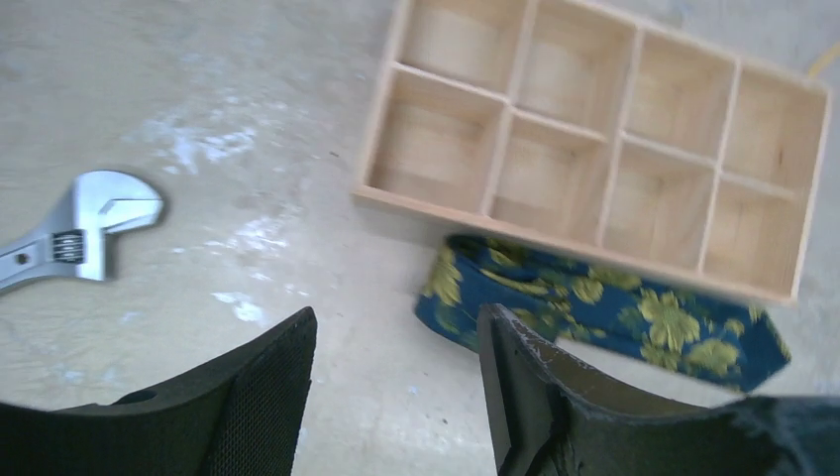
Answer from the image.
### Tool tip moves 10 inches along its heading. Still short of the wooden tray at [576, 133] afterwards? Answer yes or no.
No.

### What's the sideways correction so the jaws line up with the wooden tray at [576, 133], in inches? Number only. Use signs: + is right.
4.3

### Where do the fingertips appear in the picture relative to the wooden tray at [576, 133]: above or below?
Below.

